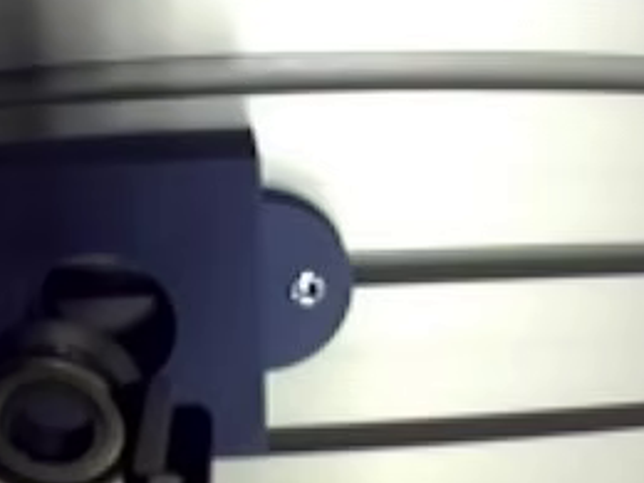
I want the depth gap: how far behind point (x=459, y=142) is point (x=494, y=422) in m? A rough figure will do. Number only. 0.04
